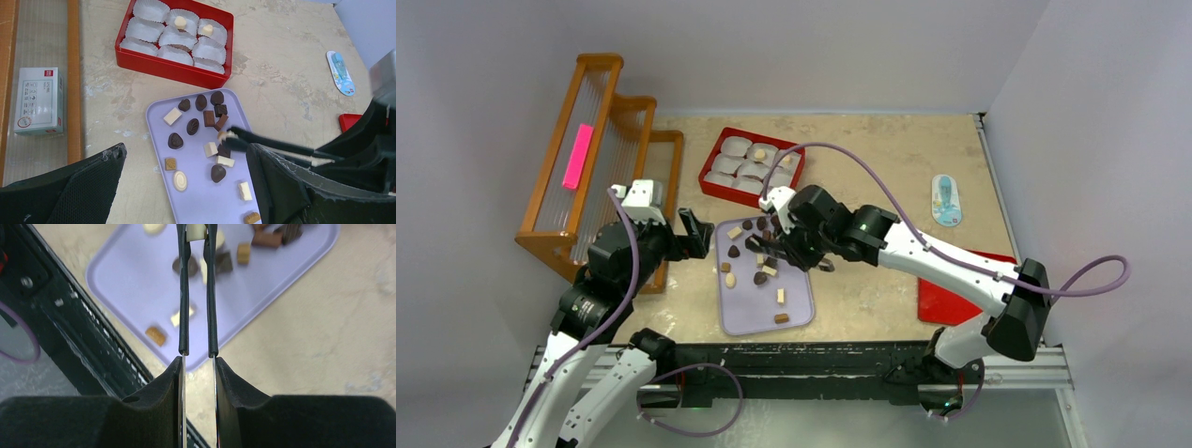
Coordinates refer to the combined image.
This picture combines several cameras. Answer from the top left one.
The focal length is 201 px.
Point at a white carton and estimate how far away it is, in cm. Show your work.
Pixel: (36, 100)
Endpoints: (38, 67), (39, 134)
Apparent span = sqrt((39 - 38)^2 + (134 - 67)^2) = 67 px
Physical span: about 11.3 cm
Depth = focal length * physical span / apparent span = 201 * 11.3 / 67 = 33.9 cm
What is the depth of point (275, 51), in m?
0.603
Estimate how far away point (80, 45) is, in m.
0.430
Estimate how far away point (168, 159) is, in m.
0.383
